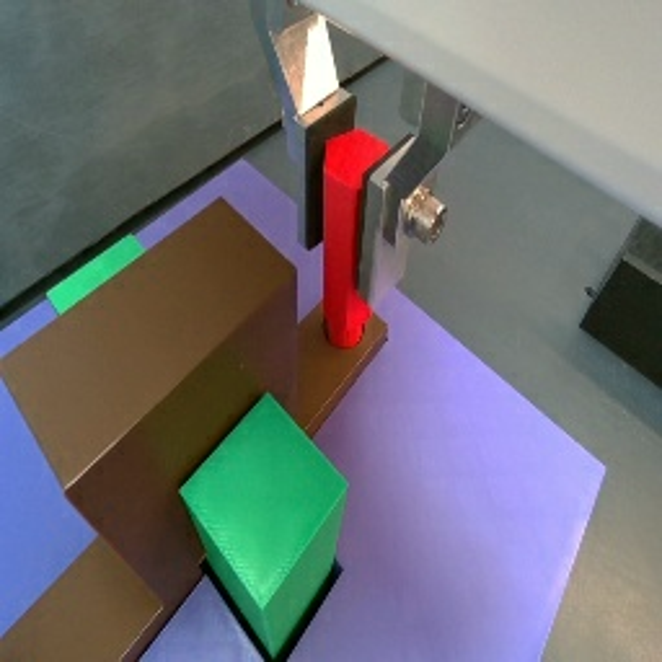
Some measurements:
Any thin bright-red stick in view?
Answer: yes
